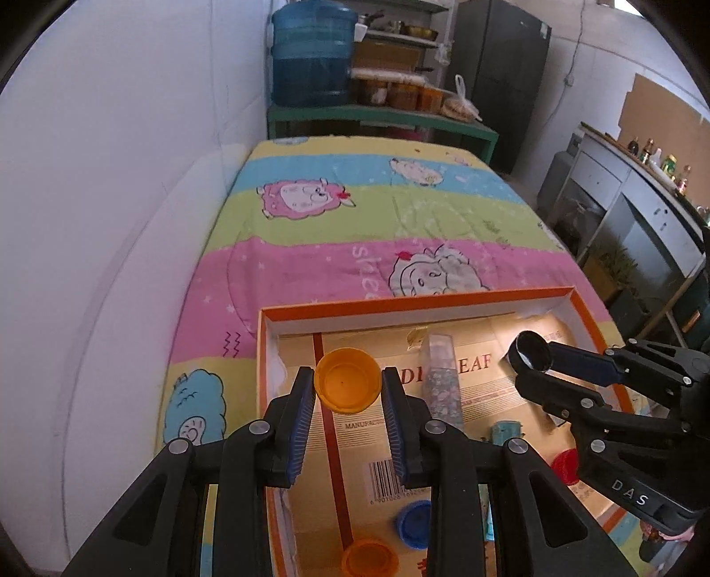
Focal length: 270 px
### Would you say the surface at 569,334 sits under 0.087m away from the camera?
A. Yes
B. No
B

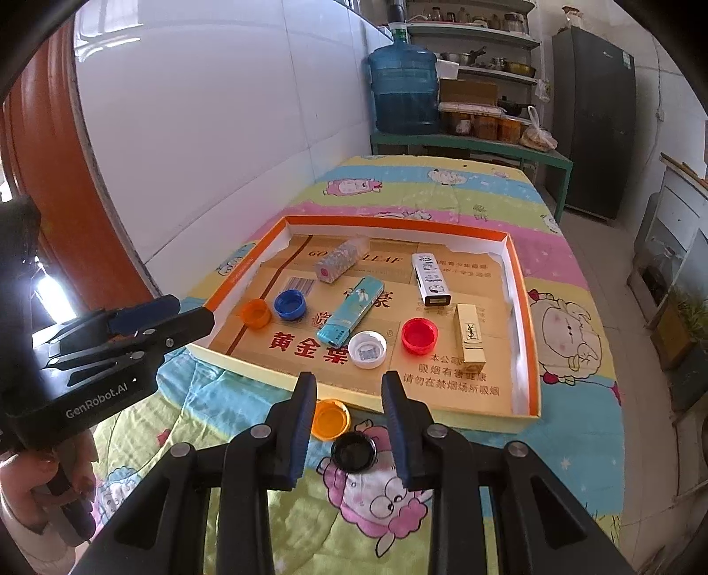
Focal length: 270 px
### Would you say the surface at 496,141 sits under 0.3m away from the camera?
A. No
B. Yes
A

